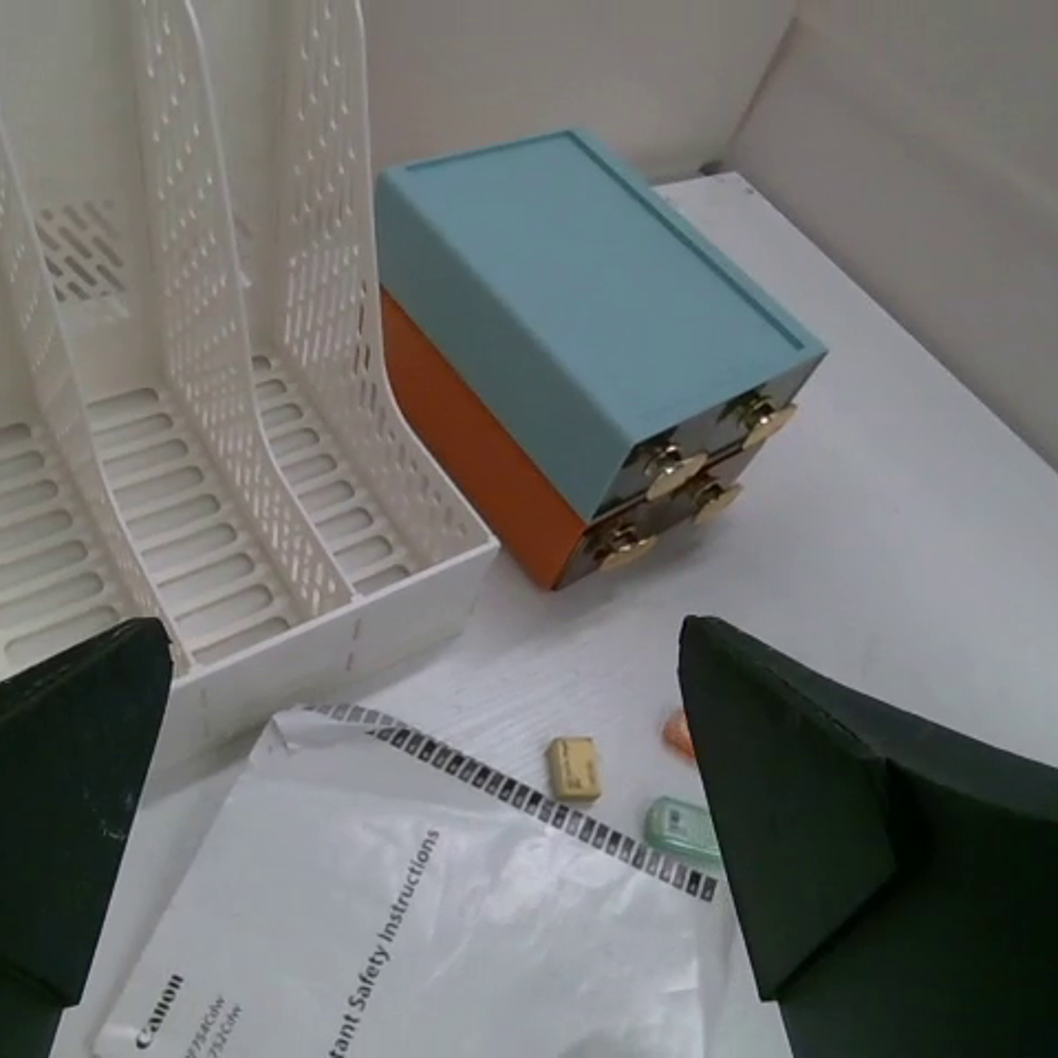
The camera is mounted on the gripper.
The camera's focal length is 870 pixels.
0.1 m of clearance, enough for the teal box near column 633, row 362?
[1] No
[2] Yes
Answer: [1]
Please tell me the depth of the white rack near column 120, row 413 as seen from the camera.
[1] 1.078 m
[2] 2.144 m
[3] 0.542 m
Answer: [3]
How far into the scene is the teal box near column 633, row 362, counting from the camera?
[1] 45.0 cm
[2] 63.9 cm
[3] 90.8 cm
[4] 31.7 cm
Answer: [1]
